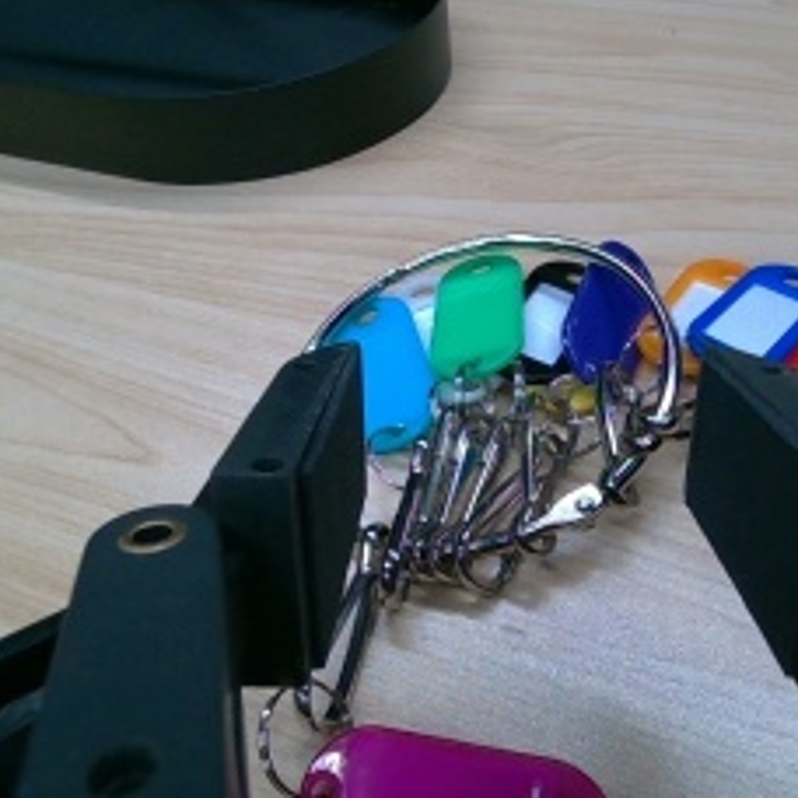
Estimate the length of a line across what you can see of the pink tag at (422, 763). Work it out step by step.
Real size ≈ 3.9 cm
Edge pixels: (313, 763), (568, 763)
Size in the image = 568 − 313 = 255 px
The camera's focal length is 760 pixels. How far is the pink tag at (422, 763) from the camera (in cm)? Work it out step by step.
Depth = focal length × real size ÷ size in the image = 760 × 3.9 ÷ 255 = 11.6 cm
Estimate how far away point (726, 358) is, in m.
0.10
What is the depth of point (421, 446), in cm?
15.5
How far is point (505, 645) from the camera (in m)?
0.14
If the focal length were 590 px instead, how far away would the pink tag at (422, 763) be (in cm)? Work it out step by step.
Depth = focal length × real size ÷ size in the image = 590 × 3.9 ÷ 255 = 9.0 cm
